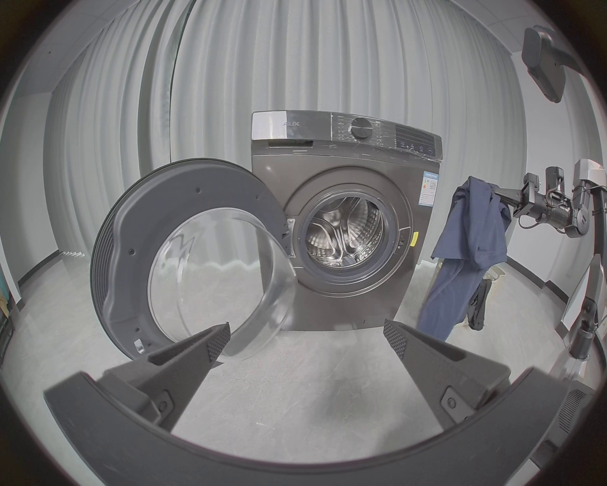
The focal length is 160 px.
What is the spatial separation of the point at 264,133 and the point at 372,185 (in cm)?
33.6

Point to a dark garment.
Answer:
(478, 303)

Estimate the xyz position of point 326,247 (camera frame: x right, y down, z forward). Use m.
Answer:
(0.122, 0.028, 0.839)

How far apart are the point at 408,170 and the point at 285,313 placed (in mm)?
526

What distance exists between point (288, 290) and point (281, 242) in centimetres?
13.3

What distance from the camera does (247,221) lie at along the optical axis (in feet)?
1.06

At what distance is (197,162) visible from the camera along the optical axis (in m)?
0.21

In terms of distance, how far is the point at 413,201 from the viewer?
45.6cm

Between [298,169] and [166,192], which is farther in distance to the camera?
[298,169]

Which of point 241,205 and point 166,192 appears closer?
point 166,192

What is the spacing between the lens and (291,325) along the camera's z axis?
26.49 inches

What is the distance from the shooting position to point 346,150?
39.9 centimetres

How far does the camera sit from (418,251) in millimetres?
531

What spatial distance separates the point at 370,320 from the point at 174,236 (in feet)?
2.54

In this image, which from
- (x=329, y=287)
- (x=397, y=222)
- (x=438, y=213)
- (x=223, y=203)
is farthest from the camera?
(x=438, y=213)

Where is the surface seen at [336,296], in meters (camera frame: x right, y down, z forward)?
(0.127, 0.211, 0.604)

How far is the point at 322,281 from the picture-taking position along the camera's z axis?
0.58m

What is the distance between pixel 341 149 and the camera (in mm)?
398
